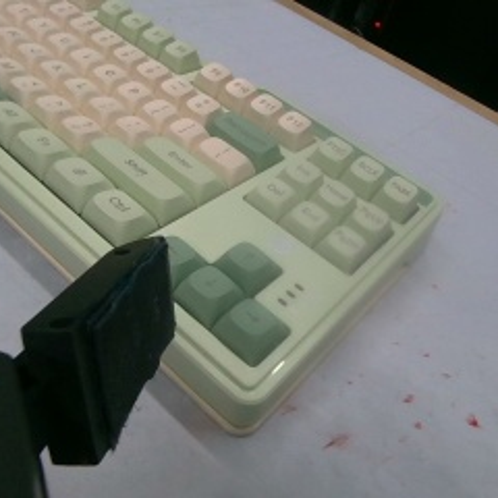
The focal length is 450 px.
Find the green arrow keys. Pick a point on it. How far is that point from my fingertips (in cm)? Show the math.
Where the fingertips would meet: at (341, 283), depth ~ 11.2 cm
Green arrow keys: at (225, 289), depth ~ 15.0 cm
Forward = object depth - fingertip depth = 15.0 - 11.2 = 3.8 cm
Right of the fingertips ~ -3.6 cm
Down from the fingertips ~ 0.5 cm
Distance = sqrt(forward**2 + right**2 + down**2) = sqrt(3.8**2 + (-3.6)**2 + 0.5**2) = 5.3 cm
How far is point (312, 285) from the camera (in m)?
0.170
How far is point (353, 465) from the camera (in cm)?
15.1
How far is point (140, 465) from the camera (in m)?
0.132
